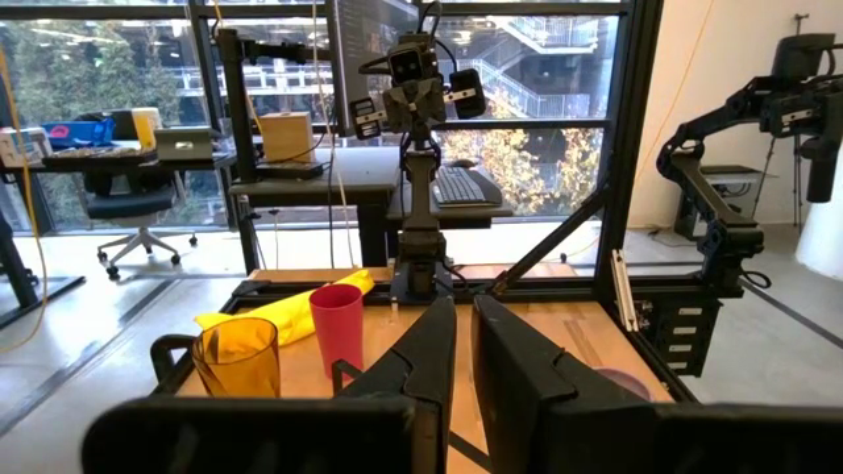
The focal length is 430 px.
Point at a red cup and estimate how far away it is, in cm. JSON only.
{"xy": [337, 298], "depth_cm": 64.7}
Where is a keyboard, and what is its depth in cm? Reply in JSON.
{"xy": [461, 183], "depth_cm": 142.3}
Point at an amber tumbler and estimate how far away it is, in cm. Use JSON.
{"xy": [235, 346], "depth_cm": 53.0}
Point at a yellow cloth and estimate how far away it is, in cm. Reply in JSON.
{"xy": [287, 311], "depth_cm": 76.2}
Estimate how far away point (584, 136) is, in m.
3.434
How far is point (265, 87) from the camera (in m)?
3.076
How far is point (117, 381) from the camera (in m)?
2.034
